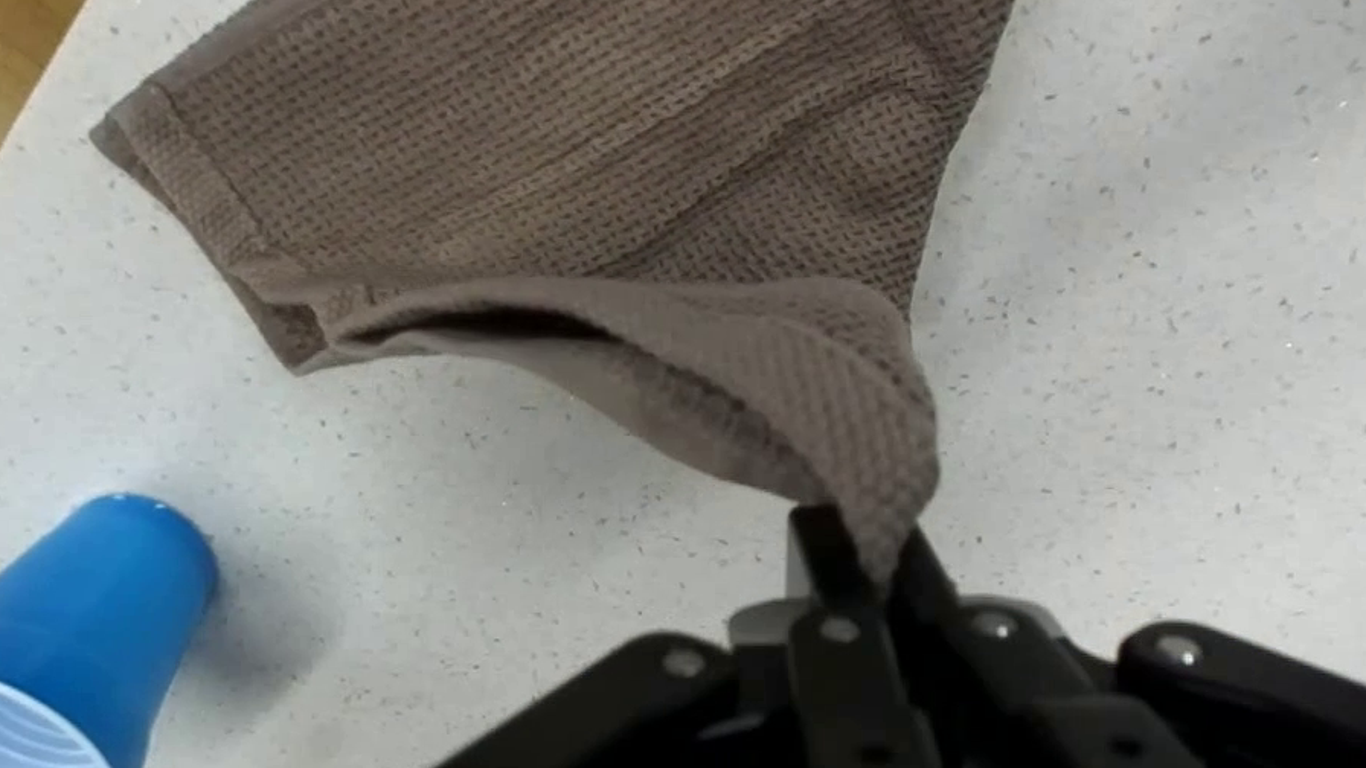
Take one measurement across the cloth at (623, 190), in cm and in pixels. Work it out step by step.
Actual size ≈ 23.9 cm
Endpoints: (122, 99), (923, 245)
Apparent size = √((923 - 122)² + (245 - 99)²) = 814 px
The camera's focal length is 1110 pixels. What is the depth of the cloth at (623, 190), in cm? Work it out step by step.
Depth = focal length × actual size / apparent size = 1110 × 23.9 / 814 = 32.6 cm
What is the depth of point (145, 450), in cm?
40.4
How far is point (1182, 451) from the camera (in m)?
0.39
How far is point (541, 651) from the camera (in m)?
0.45
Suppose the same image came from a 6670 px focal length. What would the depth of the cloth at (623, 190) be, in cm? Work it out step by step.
Depth = focal length × actual size / apparent size = 6670 × 23.9 / 814 = 195.8 cm
